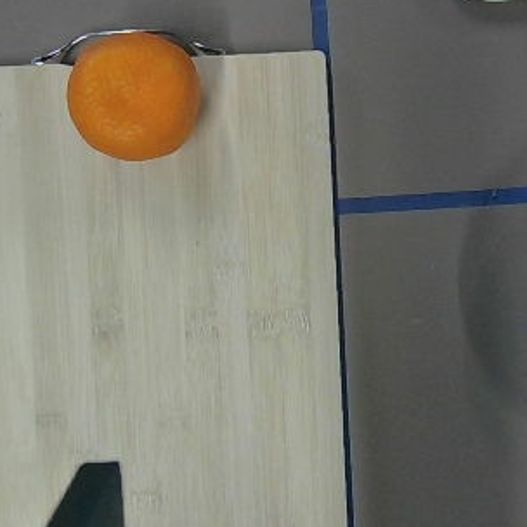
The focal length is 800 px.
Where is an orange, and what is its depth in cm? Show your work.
Position in the image: (132, 82)
Endpoints: (68, 97), (200, 97)
Size in pixels = 200 − 68 = 132 px
Physical size ≈ 7.1 cm
Distance = focal length × physical size ÷ size in pixels = 800 × 7.1 ÷ 132 = 43.0 cm
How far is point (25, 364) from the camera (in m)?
0.496
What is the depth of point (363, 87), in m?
0.493
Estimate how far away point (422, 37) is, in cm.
49.1
